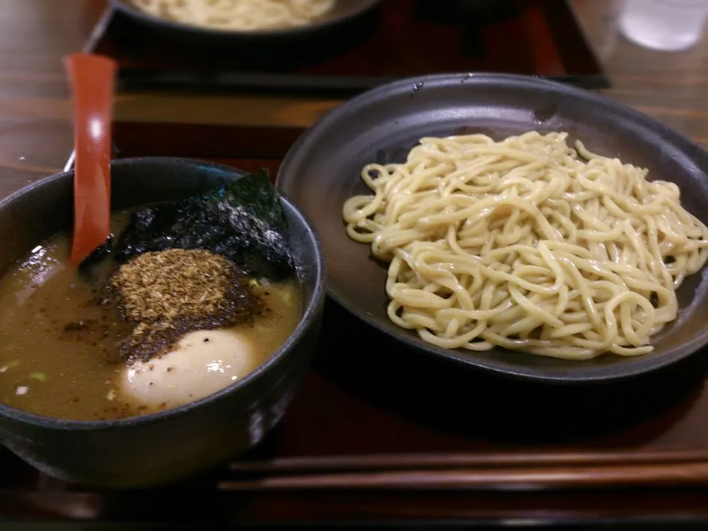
Seen from the camera, the soft-boiled egg lies at a depth of thirty-five centimetres.
The camera depth at the ground sesame powder is thirty-eight centimetres.
The distance of the red plastic spoon seen at (91, 149) from the soft-boiled egg seen at (191, 369) is about eleven centimetres.
The sheet of nori seaweed has a depth from the camera of forty centimetres.
